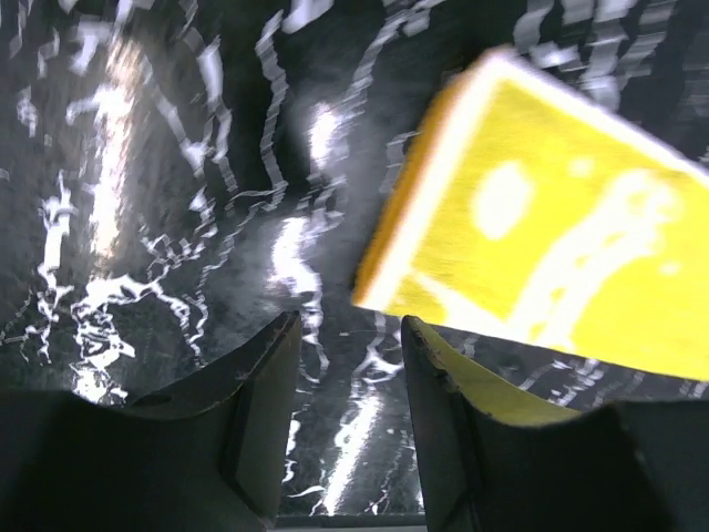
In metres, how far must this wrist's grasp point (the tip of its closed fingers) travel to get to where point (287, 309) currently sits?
0.074

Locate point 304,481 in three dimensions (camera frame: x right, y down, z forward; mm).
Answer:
(-33, 136, 276)

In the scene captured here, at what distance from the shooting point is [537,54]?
190mm

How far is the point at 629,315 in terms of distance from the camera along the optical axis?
269 mm

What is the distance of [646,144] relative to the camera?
0.220 metres

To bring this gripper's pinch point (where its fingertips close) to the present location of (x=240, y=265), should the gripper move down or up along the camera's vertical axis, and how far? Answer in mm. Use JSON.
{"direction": "up", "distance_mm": 21}

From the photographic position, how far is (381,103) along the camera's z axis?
0.599 ft

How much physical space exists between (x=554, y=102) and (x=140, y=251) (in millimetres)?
198

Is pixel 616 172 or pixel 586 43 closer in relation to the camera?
pixel 586 43

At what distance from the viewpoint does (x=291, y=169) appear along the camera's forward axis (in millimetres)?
185

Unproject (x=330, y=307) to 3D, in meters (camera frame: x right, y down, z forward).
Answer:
(-0.013, 0.019, 0.222)

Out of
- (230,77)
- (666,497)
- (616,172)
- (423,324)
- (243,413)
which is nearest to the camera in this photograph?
(666,497)

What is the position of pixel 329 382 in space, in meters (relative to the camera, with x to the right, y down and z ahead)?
(-0.015, 0.064, 0.244)

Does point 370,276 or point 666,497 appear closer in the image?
point 666,497

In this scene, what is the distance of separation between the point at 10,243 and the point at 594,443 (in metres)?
0.208

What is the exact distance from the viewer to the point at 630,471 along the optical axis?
35mm

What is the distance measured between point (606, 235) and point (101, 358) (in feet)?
0.881

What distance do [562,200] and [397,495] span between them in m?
0.229

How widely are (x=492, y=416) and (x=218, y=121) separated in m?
0.152

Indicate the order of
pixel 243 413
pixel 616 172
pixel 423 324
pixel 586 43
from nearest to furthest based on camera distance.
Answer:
pixel 243 413 → pixel 423 324 → pixel 586 43 → pixel 616 172

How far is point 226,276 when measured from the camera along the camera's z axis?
0.200 m

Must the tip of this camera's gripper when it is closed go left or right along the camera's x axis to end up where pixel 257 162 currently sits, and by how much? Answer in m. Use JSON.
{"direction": "left", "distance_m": 0.039}

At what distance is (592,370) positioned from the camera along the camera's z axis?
0.985 feet

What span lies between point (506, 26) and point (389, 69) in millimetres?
55

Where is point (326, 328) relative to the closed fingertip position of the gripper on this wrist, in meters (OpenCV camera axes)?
(-0.014, 0.011, 0.078)

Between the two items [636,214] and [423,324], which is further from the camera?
[636,214]

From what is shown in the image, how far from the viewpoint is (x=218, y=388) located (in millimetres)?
81
